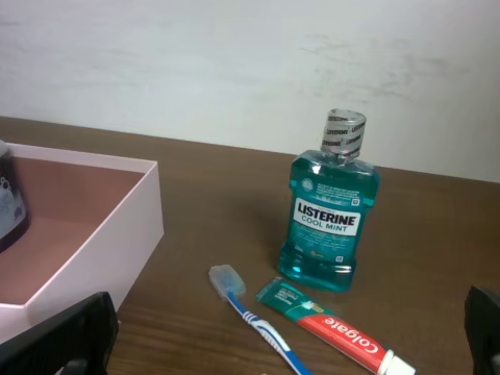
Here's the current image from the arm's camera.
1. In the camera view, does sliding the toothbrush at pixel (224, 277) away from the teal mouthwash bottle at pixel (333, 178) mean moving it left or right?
left
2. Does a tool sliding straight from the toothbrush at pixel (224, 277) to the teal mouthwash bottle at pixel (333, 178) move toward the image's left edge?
no
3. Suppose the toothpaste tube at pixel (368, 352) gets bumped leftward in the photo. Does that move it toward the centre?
yes
